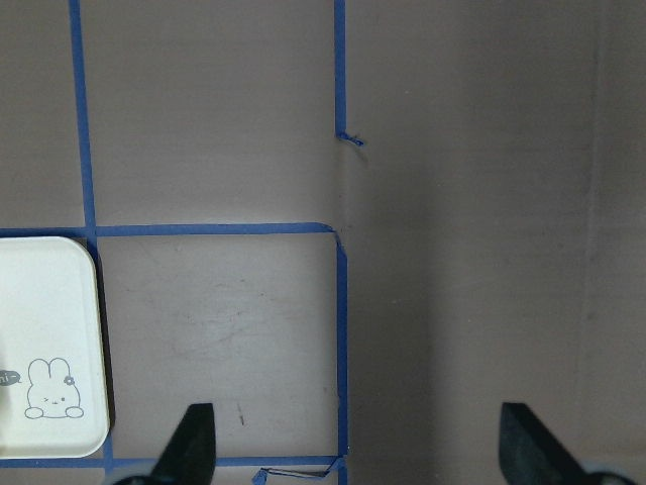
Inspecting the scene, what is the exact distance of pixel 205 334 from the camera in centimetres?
46.4

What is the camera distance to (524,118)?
43.7 cm

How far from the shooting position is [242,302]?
0.46 metres

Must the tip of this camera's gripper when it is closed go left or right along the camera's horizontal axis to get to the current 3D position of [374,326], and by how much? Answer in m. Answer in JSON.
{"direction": "right", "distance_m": 0.037}

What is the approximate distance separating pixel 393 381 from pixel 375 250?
135 mm

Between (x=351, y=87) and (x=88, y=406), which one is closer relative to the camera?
(x=351, y=87)

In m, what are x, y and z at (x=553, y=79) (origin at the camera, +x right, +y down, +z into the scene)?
(0.211, -0.153, 0.432)

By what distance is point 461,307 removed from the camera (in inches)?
18.15

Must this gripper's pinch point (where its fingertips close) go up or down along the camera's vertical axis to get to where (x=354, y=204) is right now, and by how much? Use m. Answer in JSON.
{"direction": "up", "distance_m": 0.096}

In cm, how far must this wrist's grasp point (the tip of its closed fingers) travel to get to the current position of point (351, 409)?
33.4

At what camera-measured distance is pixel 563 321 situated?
1.520 feet

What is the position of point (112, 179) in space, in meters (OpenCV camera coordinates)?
(-0.202, -0.062, 0.444)

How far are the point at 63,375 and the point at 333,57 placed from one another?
0.41 metres

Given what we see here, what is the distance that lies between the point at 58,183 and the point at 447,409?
44.1cm

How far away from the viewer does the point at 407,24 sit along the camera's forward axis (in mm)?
426

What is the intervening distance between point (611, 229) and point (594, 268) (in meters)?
0.04

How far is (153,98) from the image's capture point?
0.43m

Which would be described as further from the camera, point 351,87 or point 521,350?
point 521,350

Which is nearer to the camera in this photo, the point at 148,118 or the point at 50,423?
the point at 148,118

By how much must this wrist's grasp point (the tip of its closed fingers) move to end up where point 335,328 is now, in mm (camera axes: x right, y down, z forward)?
(-2, 26, 304)

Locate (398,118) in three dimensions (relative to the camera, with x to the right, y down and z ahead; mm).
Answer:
(68, -117, 436)

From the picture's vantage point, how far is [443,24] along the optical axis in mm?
426

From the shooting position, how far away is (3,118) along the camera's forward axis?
1.429 feet

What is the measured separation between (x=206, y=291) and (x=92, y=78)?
0.735 feet

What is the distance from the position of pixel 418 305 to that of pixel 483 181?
13.5cm
